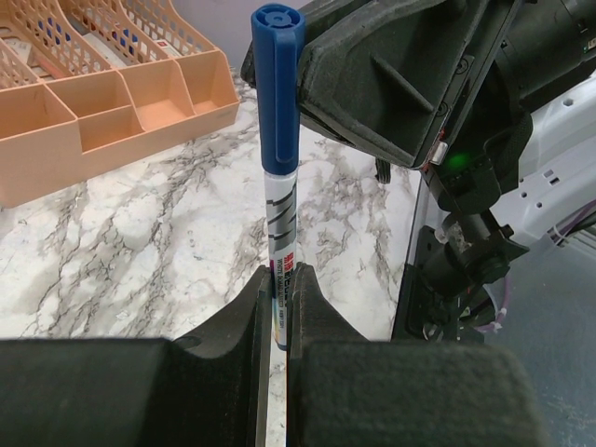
quick check: point (x=189, y=77) or point (x=53, y=83) closer to cam?
(A) point (x=53, y=83) (B) point (x=189, y=77)
A
quick check: point (x=308, y=236) or point (x=43, y=298) closer to cam?
(A) point (x=308, y=236) (B) point (x=43, y=298)
B
quick check: point (x=214, y=322) or point (x=542, y=301) closer to cam?
(A) point (x=542, y=301) (B) point (x=214, y=322)
B
Between point (x=214, y=322) and point (x=43, y=298), how far is it?
(A) 141.4 cm (B) 33.1 cm (C) 68.4 cm (D) 292.4 cm
B
How far into the scene is point (x=494, y=32), counting from the camera?
(A) 32.1 cm (B) 7.1 cm (C) 15.1 cm (D) 68.5 cm
C
What's the straight distance from point (x=308, y=236) over to point (x=494, y=32)?
(A) 51.7 cm (B) 105.0 cm (C) 36.2 cm (D) 73.7 cm
C
